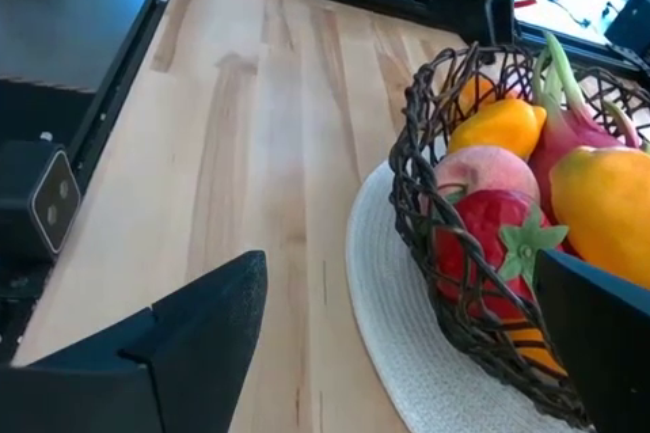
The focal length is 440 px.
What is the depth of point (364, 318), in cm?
27.1
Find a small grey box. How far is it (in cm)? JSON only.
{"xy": [23, 200], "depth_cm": 19.7}
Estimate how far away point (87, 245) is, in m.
0.249
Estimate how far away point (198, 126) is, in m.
0.345
